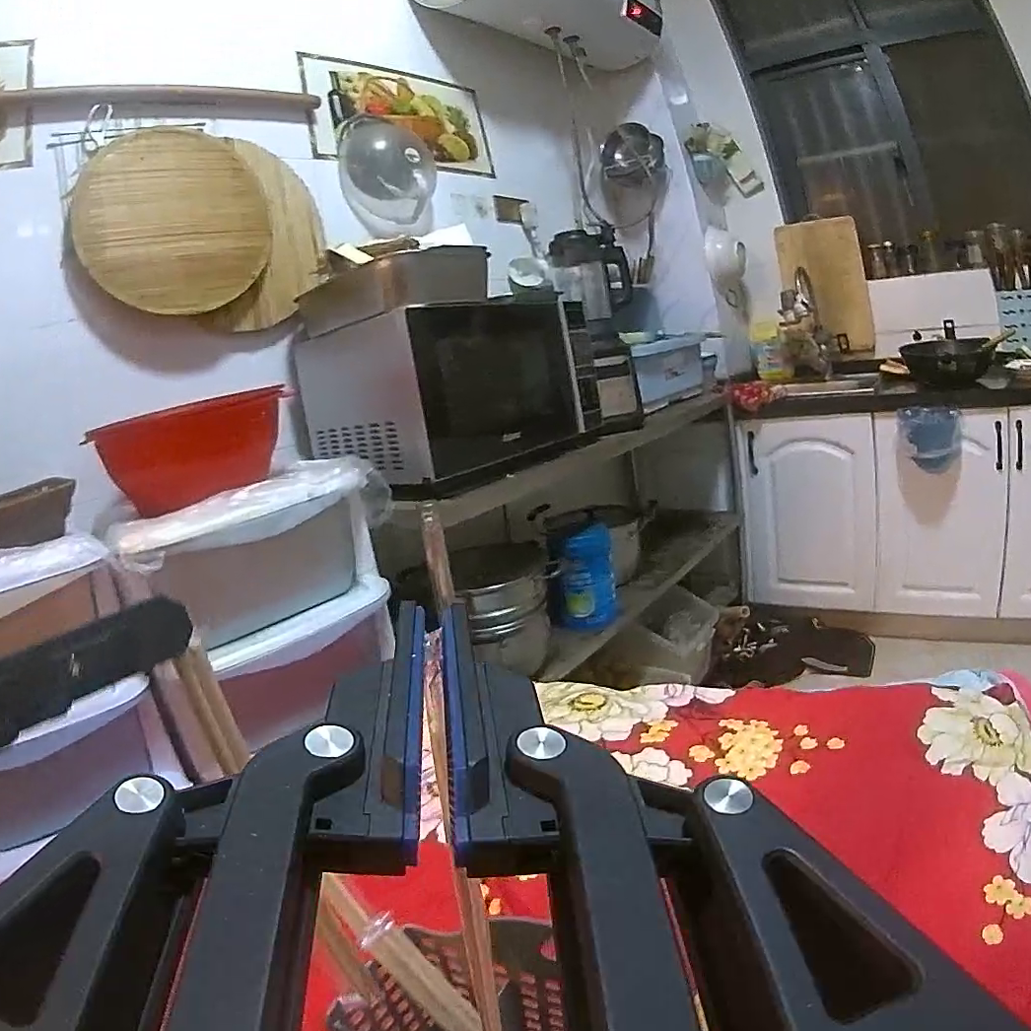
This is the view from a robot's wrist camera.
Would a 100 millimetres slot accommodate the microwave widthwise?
no
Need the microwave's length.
approx. 514 millimetres
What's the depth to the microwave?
approx. 889 millimetres
